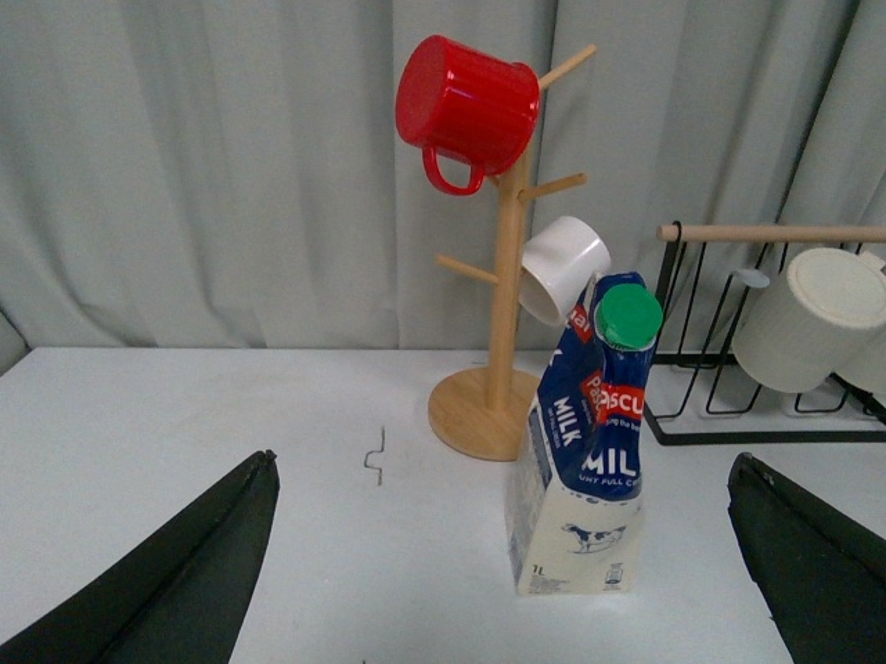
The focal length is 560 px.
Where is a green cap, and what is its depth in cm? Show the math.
Position in the image: (629, 311)
Edge pixels: (605, 293), (651, 339)
Apparent size = √((651 − 605)² + (339 − 293)²) = 65 px
Physical size ≈ 3.1 cm
Depth = focal length × physical size / apparent size = 560 × 3.1 / 65 = 26.7 cm
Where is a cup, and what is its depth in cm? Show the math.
Position in the image: (465, 103)
Edge pixels: (438, 188), (484, 53)
Apparent size = √((484 − 438)² + (188 − 53)²) = 143 px
Physical size ≈ 8.2 cm
Depth = focal length × physical size / apparent size = 560 × 8.2 / 143 = 32.1 cm
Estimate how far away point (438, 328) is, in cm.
58.6
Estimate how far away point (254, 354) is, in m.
0.605
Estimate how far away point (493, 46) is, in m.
0.420
